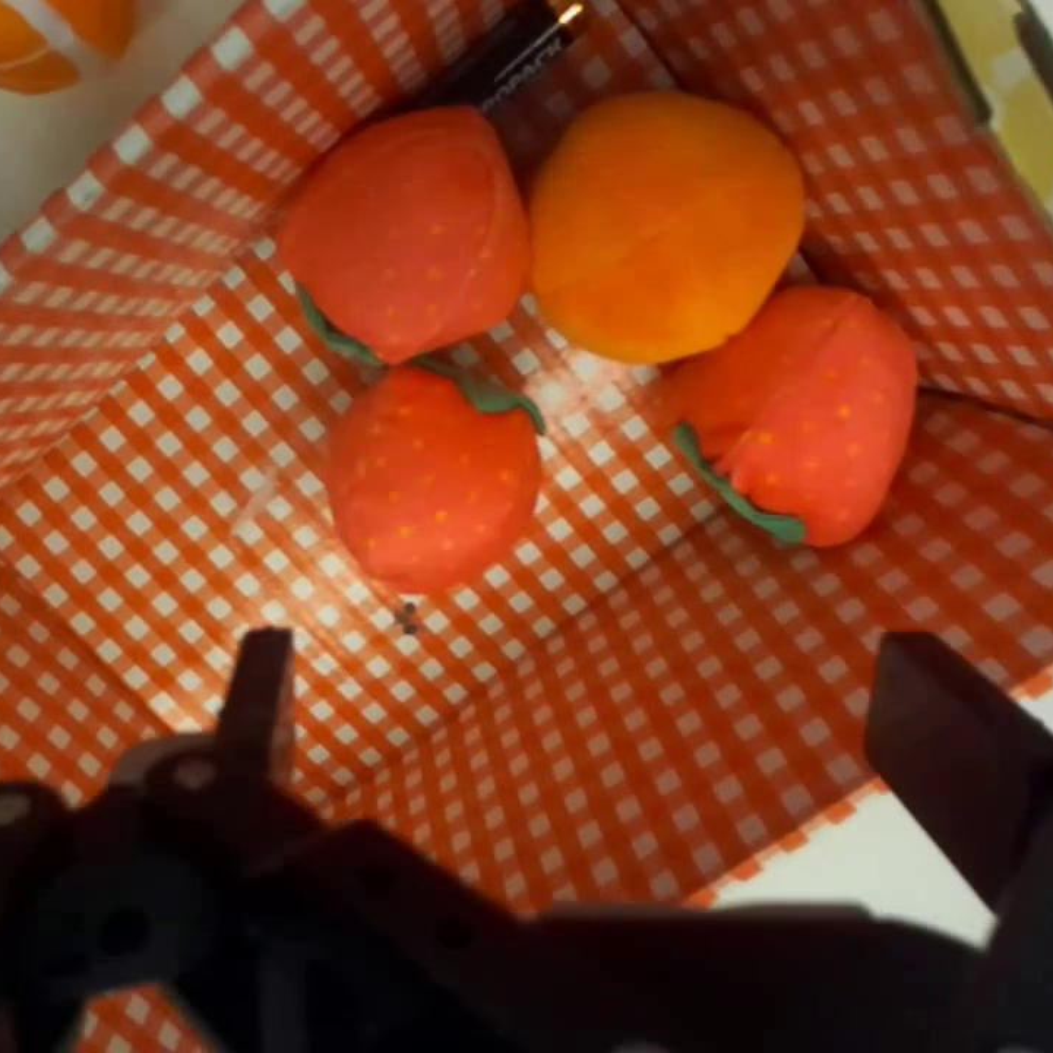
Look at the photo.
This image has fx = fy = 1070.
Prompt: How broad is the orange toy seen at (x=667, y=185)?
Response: Approximately 5.4 centimeters.

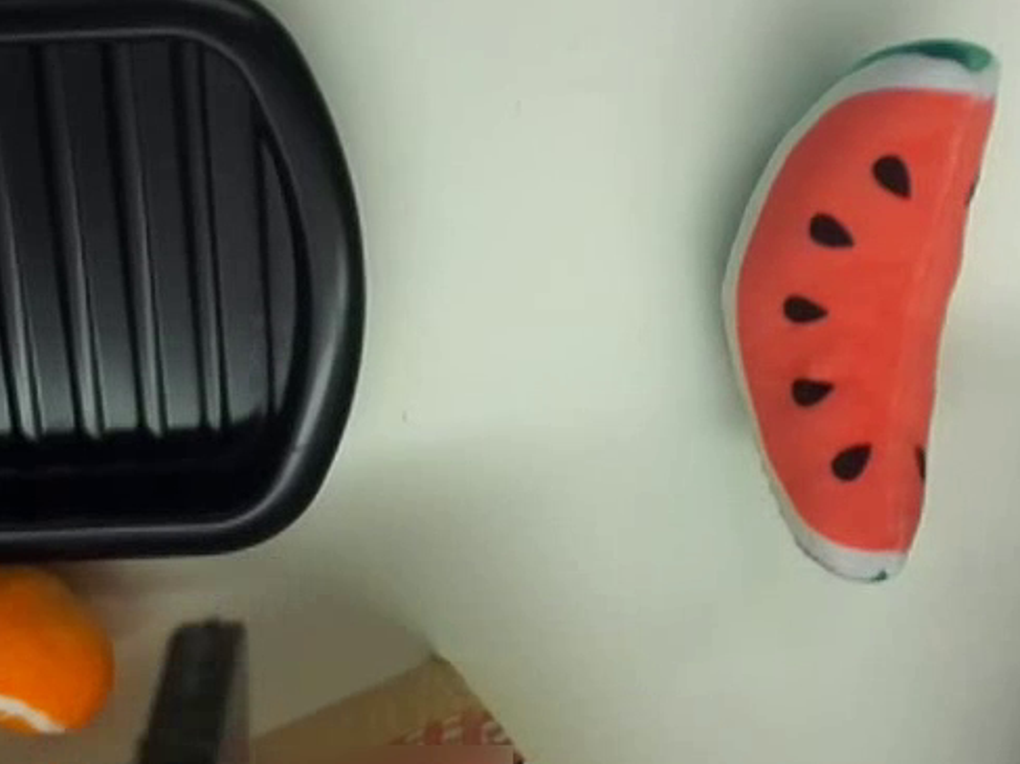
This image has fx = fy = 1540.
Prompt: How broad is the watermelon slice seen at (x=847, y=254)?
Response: Approximately 5.2 centimeters.

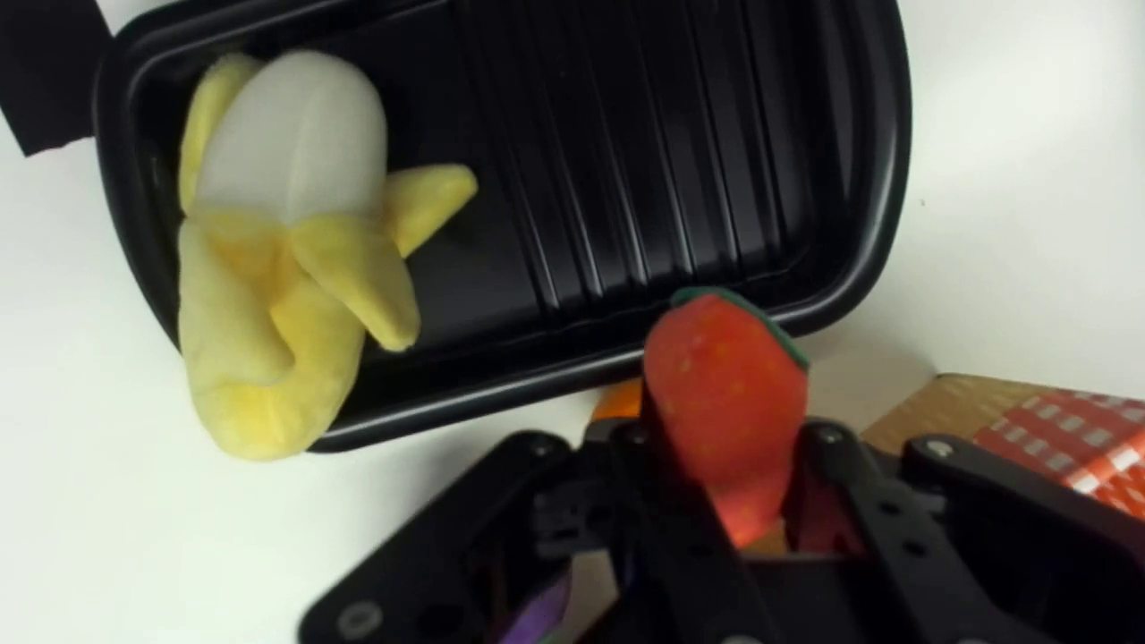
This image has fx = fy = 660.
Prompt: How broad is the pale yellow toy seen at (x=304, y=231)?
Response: Approximately 7.2 centimeters.

